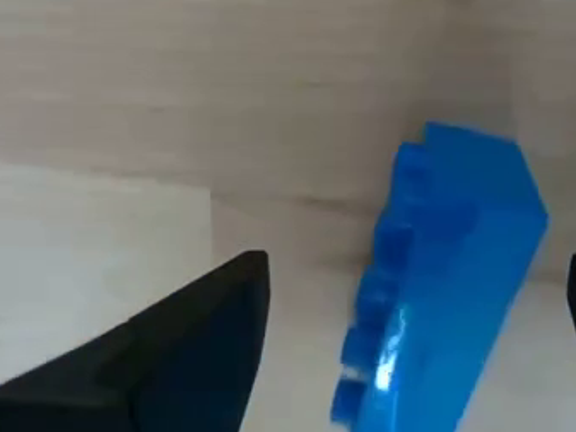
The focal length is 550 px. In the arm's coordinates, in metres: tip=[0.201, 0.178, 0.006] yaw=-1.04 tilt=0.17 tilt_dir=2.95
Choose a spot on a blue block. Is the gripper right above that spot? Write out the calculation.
Blue block: at (443, 301)
Spot straight below the gripper: (424, 268)
Gap right in the picture ≈ 0.003 m
Gap up in the picture ≈ 0.007 m (measured in the arm's xy plane; from this camera angle, the point appears below the landing spot)
Picture right, in the arm's axes = (cos(yaw), sin(yaw)) = (cos(-1.04), sin(-1.04)) = (0.506, -0.862)
Picture up, in the arm's axes = (-sin(yaw), cos(yaw)) = (0.862, 0.506)
Move = gap right × picture right + gap up × picture up = 0.003 × (0.506, -0.862) + 0.007 × (0.862, 0.506) = (0.008, 0.001) m
Target = tip + move = (0.201, 0.178) + (0.008, 0.001) = (0.209, 0.179) m
Distance to move = √(0.008² + 0.001²) = 0.008 m
Lined up (within 0.02 m)? 0.008 < 0.02, so yes
